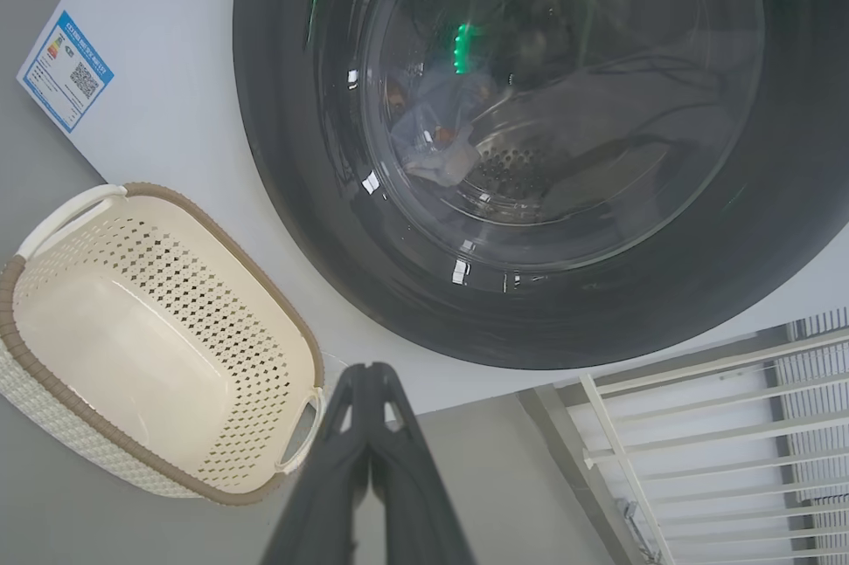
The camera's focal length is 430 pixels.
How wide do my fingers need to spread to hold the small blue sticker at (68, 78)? 7.1 centimetres.
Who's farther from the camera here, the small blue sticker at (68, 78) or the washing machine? The small blue sticker.
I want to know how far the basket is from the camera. 47.7 centimetres.
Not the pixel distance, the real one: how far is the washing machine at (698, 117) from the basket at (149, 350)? 55.3 centimetres.
